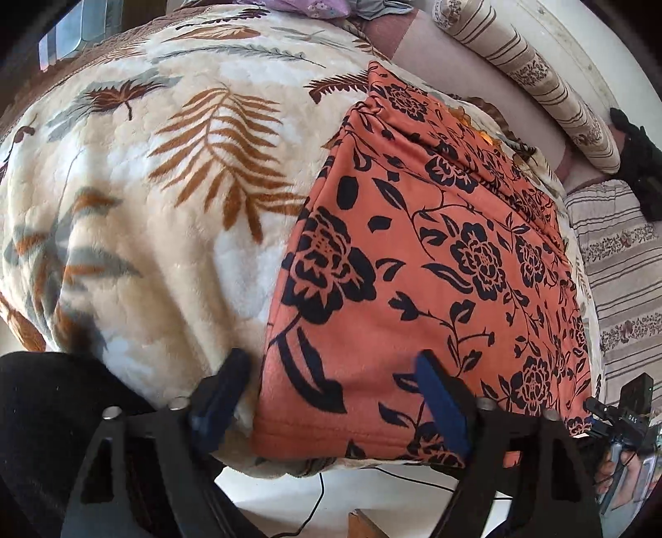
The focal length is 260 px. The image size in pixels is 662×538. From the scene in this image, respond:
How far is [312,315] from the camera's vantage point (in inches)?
4.74

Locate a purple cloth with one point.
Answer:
(319, 6)

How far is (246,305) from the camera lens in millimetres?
113

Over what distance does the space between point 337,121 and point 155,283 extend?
0.212 metres

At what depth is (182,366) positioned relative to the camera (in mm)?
92

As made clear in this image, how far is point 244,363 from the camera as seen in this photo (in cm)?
9.7

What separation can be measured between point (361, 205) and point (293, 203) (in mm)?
44

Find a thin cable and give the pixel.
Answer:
(322, 490)

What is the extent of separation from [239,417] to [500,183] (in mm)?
377

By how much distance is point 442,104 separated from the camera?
330 millimetres

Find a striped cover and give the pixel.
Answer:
[620, 269]

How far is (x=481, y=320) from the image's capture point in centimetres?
16.3

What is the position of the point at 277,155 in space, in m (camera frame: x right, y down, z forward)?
(-0.037, -0.089, 0.156)

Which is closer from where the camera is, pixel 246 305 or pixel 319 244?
pixel 246 305

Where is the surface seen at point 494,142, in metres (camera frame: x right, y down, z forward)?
(0.323, -0.279, 0.366)

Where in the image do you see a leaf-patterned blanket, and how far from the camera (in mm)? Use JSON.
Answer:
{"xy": [164, 186], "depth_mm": 112}

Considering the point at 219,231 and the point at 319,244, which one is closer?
the point at 219,231

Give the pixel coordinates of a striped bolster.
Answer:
(538, 82)

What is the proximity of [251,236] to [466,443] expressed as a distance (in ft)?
0.420

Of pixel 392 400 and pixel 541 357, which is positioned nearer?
pixel 392 400

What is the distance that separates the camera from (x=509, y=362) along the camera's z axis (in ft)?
0.523

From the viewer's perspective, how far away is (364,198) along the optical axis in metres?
0.161
